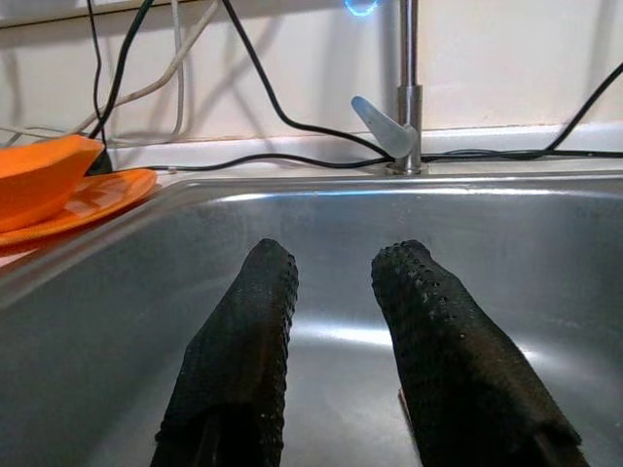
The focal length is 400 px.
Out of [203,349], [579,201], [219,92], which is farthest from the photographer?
[219,92]

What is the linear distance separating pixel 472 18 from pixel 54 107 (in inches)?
21.91

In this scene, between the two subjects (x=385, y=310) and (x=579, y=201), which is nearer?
(x=385, y=310)

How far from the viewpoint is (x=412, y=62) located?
371 millimetres

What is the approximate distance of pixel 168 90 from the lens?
0.507m

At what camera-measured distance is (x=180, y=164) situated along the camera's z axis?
52.1 centimetres

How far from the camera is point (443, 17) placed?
404 millimetres

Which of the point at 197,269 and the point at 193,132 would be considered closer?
the point at 197,269

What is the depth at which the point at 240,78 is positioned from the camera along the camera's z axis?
48.2 centimetres

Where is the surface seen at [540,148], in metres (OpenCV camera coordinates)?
(0.253, -0.090, 0.425)

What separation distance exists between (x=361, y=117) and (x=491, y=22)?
0.174 metres

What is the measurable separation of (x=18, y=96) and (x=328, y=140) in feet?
1.517

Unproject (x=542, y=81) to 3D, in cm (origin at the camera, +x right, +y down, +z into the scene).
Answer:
(24.6, -15.8, 41.0)

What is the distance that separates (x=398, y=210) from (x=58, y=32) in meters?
0.489

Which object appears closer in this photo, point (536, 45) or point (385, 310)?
point (385, 310)

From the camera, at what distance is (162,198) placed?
16.29 inches

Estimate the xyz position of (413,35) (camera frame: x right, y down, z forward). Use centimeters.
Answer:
(9.5, -18.1, 36.0)

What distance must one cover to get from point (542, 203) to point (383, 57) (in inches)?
9.03

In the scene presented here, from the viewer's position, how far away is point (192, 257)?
41.2 cm

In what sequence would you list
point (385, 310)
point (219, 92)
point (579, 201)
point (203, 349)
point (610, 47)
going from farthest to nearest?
point (219, 92), point (610, 47), point (579, 201), point (385, 310), point (203, 349)

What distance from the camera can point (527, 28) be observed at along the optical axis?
1.291 ft

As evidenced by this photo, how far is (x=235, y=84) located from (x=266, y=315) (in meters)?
0.470

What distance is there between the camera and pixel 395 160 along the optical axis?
41.8cm
